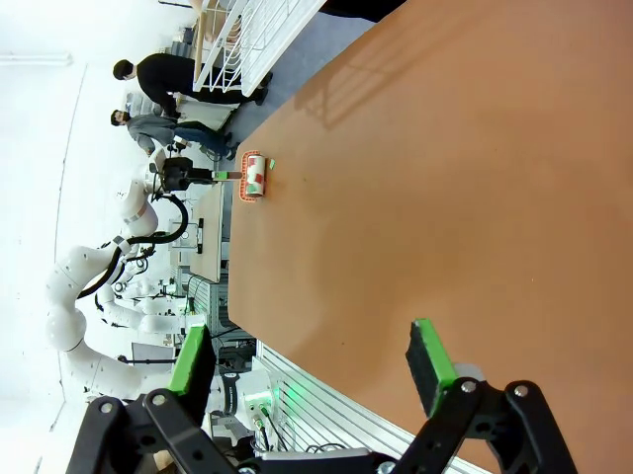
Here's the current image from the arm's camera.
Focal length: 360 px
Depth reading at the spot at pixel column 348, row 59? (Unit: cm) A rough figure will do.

The image puts the spot at pixel column 348, row 59 at a depth of 64 centimeters.

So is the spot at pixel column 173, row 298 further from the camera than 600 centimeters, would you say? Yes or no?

no

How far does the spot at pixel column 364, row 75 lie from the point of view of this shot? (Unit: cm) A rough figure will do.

Relative to the camera, the spot at pixel column 364, row 75 sits at a depth of 58 centimeters.

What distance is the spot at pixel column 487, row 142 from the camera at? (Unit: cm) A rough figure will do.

The spot at pixel column 487, row 142 has a depth from the camera of 34 centimeters.

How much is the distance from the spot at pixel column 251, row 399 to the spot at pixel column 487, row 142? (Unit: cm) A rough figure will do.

The estimated distance from the spot at pixel column 487, row 142 to the spot at pixel column 251, row 399 is 86 centimeters.

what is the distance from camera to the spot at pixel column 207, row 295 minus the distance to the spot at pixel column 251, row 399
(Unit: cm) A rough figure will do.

The offset in depth of the spot at pixel column 207, row 295 relative to the spot at pixel column 251, row 399 is 97 centimeters.

